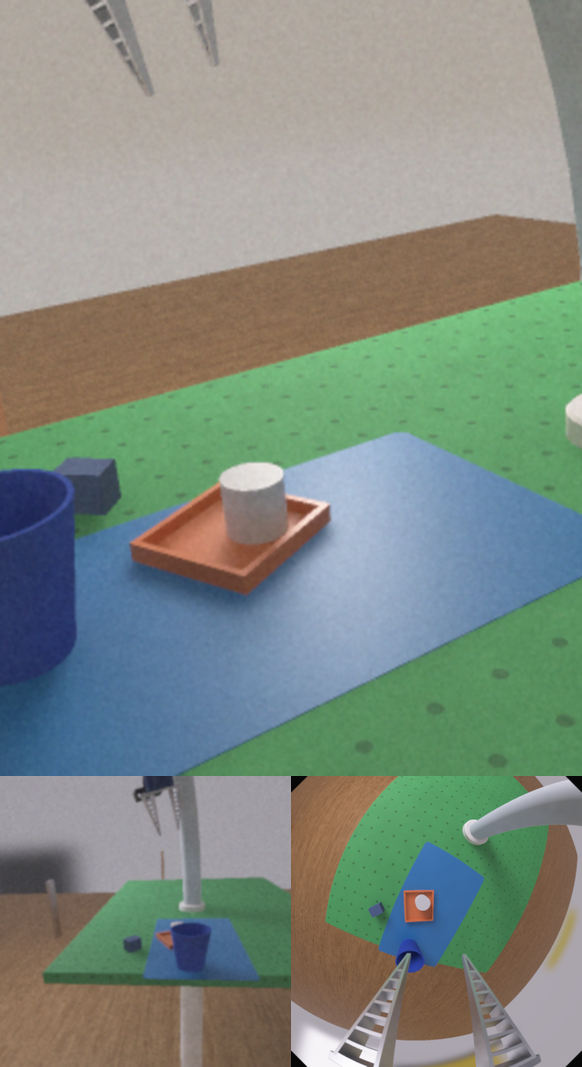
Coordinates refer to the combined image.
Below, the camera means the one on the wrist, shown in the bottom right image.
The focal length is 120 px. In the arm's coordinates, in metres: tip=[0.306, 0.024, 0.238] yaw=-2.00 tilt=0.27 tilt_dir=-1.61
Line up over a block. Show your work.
Block: pixel (376, 909)
Going straight down, the gripper lands at: (415, 902)
Offset right in the image: about -0.111 m
Offset up in the image: about -0.015 m
Image right, in the arm's axes = (cos(yaw), sin(yaw)) = (cos(-2.00), sin(-2.00)) = (-0.416, -0.909)
Image up, in the arm's axes = (-sin(yaw), cos(yaw)) = (0.909, -0.416)
Move = offset right * image right + offset up * image up = -0.111 * (-0.416, -0.909) + (-0.015) * (0.909, -0.416) = (0.033, 0.107) m
Target = tip + move = (0.306, 0.024) + (0.033, 0.107) = (0.339, 0.131) m
Distance to move = sqrt(0.033^2 + 0.107^2) = 0.112 m
Already lined up (within 0.02 m)? 0.112 >= 0.02, so no
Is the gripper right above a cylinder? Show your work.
Cylinder: pixel (422, 902)
Going straight down, the gripper lands at: (415, 902)
Offset right in the image: about 0.018 m
Offset up in the image: about -0.001 m
Image right, in the arm's axes = (cos(yaw), sin(yaw)) = (cos(-2.00), sin(-2.00)) = (-0.416, -0.909)
Image up, in the arm's axes = (-sin(yaw), cos(yaw)) = (0.909, -0.416)
Move = offset right * image right + offset up * image up = 0.018 * (-0.416, -0.909) + (-0.001) * (0.909, -0.416) = (-0.008, -0.016) m
Target = tip + move = (0.306, 0.024) + (-0.008, -0.016) = (0.298, 0.008) m
Distance to move = sqrt((-0.008)^2 + (-0.016)^2) = 0.018 m
Lined up (within 0.02 m)? 0.018 < 0.02, so yes
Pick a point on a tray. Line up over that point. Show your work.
Tray: pixel (412, 909)
Going straight down, the gripper lands at: (415, 902)
Offset right in the image: about -0.009 m
Offset up in the image: about -0.027 m
Image right, in the arm's axes = (cos(yaw), sin(yaw)) = (cos(-2.00), sin(-2.00)) = (-0.416, -0.909)
Image up, in the arm's axes = (-sin(yaw), cos(yaw)) = (0.909, -0.416)
Move = offset right * image right + offset up * image up = -0.009 * (-0.416, -0.909) + (-0.027) * (0.909, -0.416) = (-0.021, 0.019) m
Target = tip + move = (0.306, 0.024) + (-0.021, 0.019) = (0.285, 0.043) m
Distance to move = sqrt((-0.021)^2 + 0.019^2) = 0.028 m
Already lined up (within 0.02 m)? 0.028 >= 0.02, so no
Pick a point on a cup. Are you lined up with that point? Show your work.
Cup: pixel (415, 956)
Going straight down, the gripper lands at: (415, 902)
Offset right in the image: about -0.010 m
Offset up in the image: about -0.180 m
Image right, in the arm's axes = (cos(yaw), sin(yaw)) = (cos(-2.00), sin(-2.00)) = (-0.416, -0.909)
Image up, in the arm's axes = (-sin(yaw), cos(yaw)) = (0.909, -0.416)
Move = offset right * image right + offset up * image up = -0.010 * (-0.416, -0.909) + (-0.180) * (0.909, -0.416) = (-0.159, 0.084) m
Target = tip + move = (0.306, 0.024) + (-0.159, 0.084) = (0.147, 0.108) m
Distance to move = sqrt((-0.159)^2 + 0.084^2) = 0.180 m
Lined up (within 0.02 m)? 0.180 >= 0.02, so no
